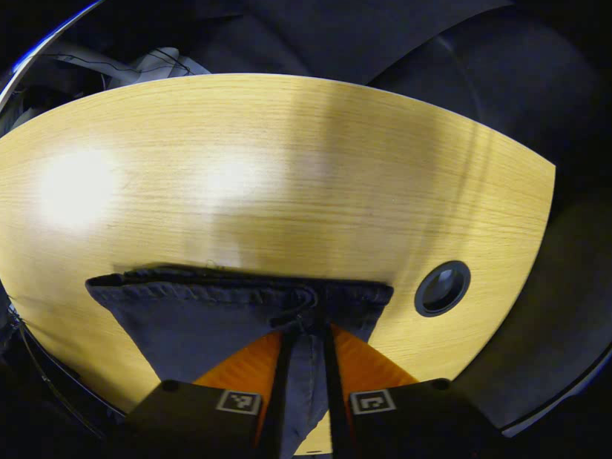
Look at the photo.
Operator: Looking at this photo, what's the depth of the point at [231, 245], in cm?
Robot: 15.0
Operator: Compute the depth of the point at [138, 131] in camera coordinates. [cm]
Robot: 11.8
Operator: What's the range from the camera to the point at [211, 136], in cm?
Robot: 12.5
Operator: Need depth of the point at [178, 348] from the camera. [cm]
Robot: 16.9
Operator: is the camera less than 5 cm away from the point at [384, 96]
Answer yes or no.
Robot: No.
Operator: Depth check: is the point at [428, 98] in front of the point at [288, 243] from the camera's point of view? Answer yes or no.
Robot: No.
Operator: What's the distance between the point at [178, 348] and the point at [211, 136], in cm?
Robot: 20.0
